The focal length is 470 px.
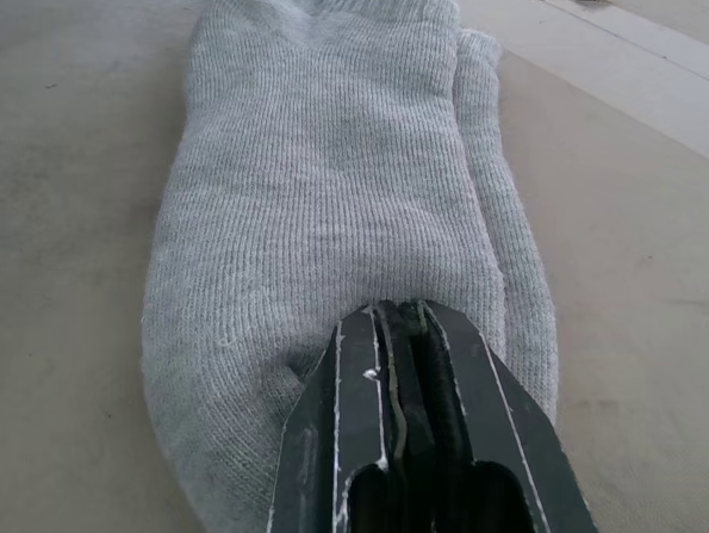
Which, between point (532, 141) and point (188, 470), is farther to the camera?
point (532, 141)

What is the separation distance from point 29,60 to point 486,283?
0.201 meters

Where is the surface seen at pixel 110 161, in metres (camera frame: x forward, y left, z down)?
(0.149, 0.078, -0.034)

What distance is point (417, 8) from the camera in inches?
5.79

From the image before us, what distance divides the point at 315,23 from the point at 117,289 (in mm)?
105

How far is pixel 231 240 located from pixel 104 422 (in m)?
0.046

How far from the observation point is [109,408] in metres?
0.097

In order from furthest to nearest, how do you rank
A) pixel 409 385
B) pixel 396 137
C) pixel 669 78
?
pixel 669 78 → pixel 396 137 → pixel 409 385

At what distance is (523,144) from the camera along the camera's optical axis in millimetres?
144

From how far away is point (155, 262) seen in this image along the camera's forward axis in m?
0.107

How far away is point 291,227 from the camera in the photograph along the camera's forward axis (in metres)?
0.105

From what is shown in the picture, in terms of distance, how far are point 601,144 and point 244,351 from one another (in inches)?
5.07

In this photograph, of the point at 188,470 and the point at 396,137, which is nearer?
the point at 188,470

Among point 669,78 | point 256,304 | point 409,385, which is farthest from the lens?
point 669,78

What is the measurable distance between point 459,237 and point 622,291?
0.044m

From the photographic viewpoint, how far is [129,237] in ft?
0.419

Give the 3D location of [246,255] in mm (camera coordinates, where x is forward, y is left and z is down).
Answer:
(99, 23, -2)

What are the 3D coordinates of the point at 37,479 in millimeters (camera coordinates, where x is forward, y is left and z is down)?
(92, 63, 42)

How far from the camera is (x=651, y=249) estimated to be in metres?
0.122

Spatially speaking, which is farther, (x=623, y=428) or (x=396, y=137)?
(x=396, y=137)

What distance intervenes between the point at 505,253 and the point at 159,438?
0.085m

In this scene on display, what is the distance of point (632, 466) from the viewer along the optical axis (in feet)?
0.293

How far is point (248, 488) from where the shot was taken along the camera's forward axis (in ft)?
0.241
